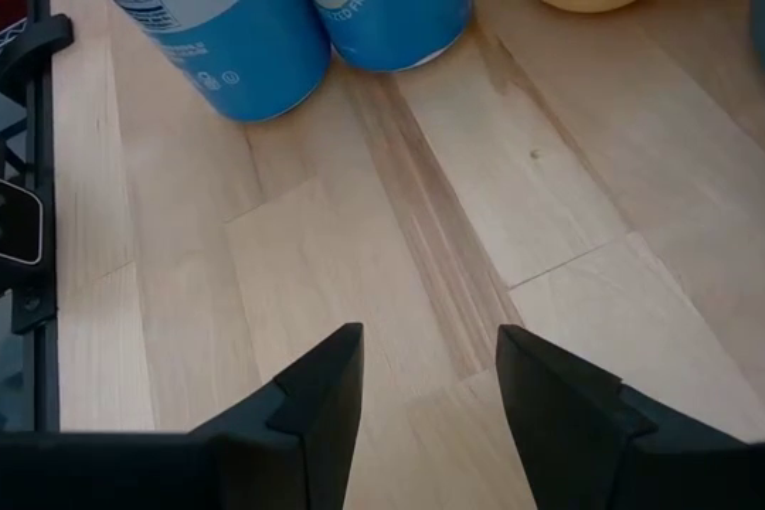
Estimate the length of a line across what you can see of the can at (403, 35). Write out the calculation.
True size ≈ 5.4 cm
Endpoints: (329, 35), (459, 35)
Size in the image = 459 − 329 = 130 px
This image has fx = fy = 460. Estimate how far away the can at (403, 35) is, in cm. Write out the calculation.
Depth = focal length × true size / size in the image = 460 × 5.4 / 130 = 19.1 cm
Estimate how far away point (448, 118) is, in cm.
18.5
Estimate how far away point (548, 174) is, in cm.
16.4
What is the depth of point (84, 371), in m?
0.191
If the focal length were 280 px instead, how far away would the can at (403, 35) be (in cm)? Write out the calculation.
Depth = focal length × true size / size in the image = 280 × 5.4 / 130 = 11.6 cm
